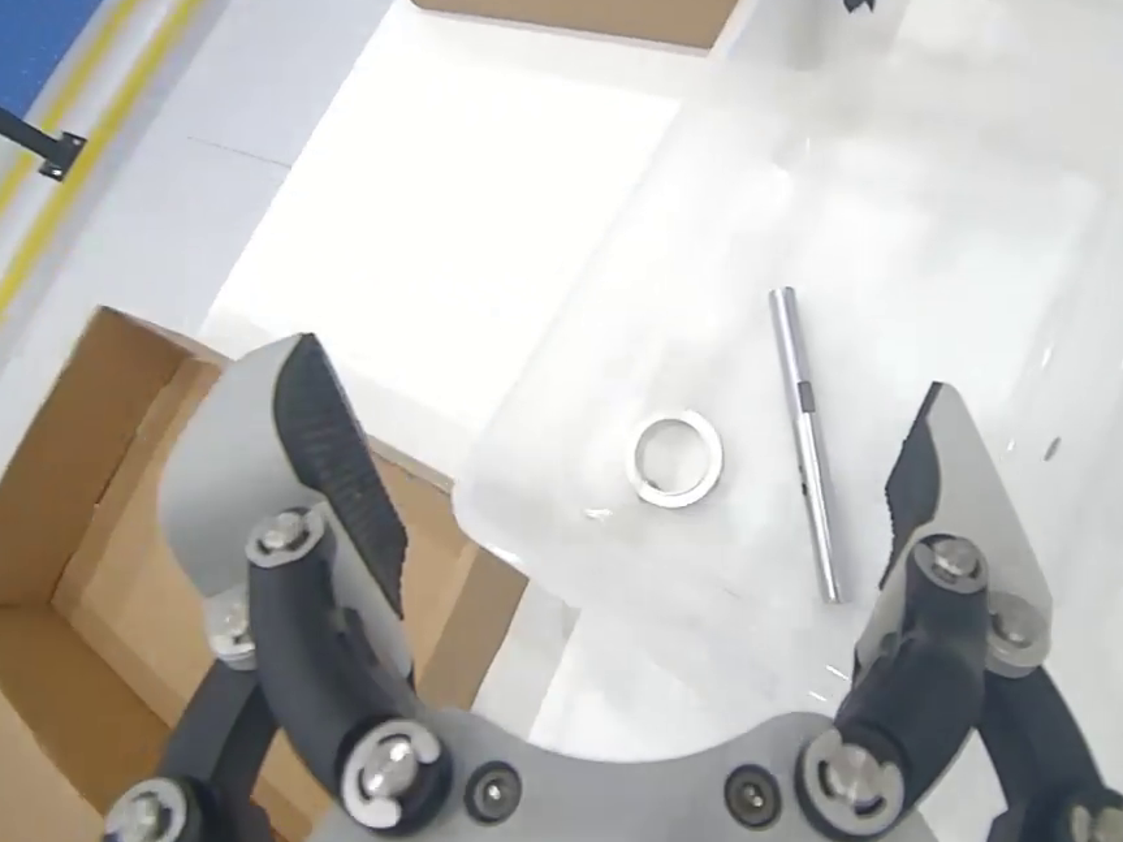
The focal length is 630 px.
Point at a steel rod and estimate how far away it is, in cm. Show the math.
Position in the image: (804, 439)
Edge pixels: (780, 288), (837, 603)
Span in pixels = √((837 - 780)² + (603 - 288)²) = 320 px
True span ≈ 14.9 cm
Distance = focal length · true span / span in pixels = 630 · 14.9 / 320 = 29.3 cm
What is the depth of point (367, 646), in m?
0.08
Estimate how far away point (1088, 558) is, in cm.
24.5
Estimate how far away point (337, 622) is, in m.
0.08
